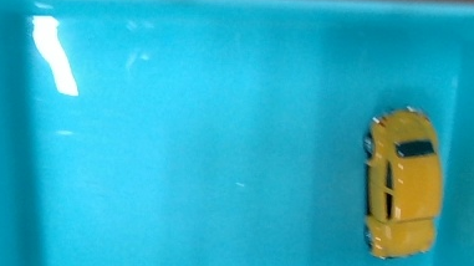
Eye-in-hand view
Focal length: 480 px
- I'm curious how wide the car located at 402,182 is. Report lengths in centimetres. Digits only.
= 4.7
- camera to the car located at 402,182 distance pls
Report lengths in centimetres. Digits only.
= 30.1
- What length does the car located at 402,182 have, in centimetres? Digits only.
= 9.8
